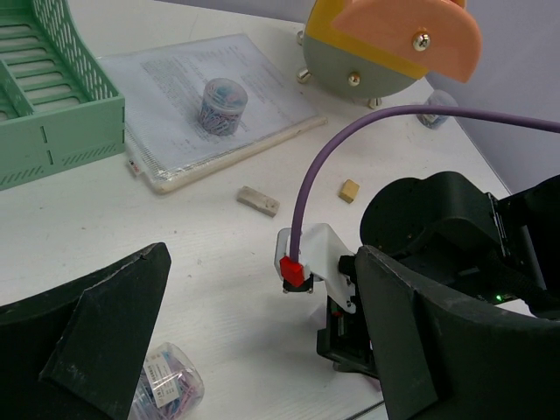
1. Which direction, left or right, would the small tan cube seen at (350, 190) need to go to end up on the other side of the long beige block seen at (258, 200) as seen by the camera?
left
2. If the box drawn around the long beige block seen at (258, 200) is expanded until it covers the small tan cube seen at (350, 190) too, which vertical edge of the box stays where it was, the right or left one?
left
